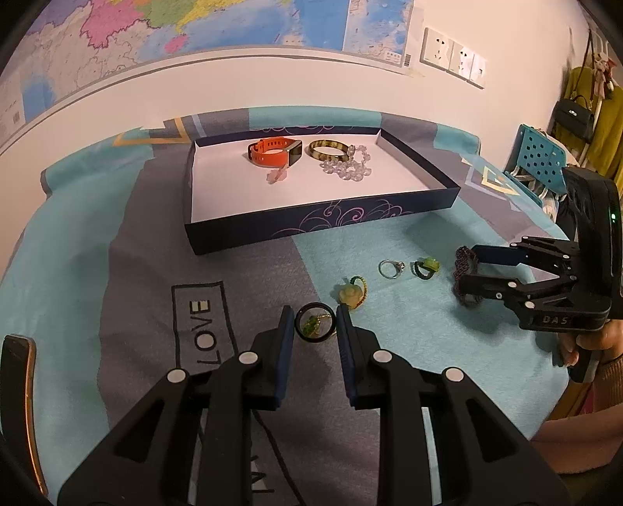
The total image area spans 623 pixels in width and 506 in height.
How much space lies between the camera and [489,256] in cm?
19.5

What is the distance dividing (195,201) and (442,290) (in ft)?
0.808

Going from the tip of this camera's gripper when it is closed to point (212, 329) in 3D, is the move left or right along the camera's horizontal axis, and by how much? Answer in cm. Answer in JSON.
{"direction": "left", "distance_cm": 6.4}

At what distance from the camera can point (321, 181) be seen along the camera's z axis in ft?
0.862

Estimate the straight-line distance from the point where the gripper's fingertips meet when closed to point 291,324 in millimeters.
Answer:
26

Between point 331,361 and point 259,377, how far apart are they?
71mm

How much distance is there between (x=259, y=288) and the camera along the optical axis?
0.536ft

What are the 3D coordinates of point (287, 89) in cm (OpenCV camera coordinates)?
(-4.4, -27.3, 33.6)

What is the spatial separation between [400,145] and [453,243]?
0.188 m

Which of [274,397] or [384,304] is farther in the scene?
[384,304]

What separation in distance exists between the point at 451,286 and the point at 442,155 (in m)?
0.336

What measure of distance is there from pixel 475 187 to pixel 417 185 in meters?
0.137

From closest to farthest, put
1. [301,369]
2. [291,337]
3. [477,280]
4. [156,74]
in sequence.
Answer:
1. [291,337]
2. [301,369]
3. [477,280]
4. [156,74]

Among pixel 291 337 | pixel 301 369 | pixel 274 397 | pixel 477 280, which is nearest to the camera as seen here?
pixel 274 397

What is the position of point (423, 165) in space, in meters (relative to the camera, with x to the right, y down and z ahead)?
(0.155, -0.121, 0.297)

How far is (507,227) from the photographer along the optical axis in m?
0.261

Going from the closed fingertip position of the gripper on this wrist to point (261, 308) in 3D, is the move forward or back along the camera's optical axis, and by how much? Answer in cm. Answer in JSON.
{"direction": "forward", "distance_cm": 2.3}

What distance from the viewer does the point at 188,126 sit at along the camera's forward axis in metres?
0.305

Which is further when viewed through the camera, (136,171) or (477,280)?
(136,171)

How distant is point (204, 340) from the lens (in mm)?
130

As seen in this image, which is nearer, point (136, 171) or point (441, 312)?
point (441, 312)

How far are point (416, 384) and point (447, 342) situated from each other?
0.108 meters

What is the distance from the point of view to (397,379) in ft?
0.216

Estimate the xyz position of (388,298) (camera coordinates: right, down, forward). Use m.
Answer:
(0.055, 0.035, 0.169)

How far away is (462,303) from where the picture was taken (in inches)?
6.67

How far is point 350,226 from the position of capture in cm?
21.9

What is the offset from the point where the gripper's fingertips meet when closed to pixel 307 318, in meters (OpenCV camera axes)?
(-0.004, 0.008, 0.020)
